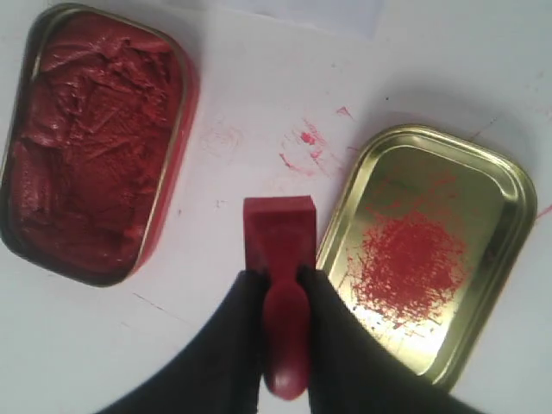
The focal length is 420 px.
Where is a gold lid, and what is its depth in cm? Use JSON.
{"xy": [427, 250], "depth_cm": 21.2}
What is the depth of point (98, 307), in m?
0.250
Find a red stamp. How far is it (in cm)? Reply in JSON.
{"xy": [279, 231], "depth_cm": 11.9}
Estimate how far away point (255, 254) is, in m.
0.117
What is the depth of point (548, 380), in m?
0.213
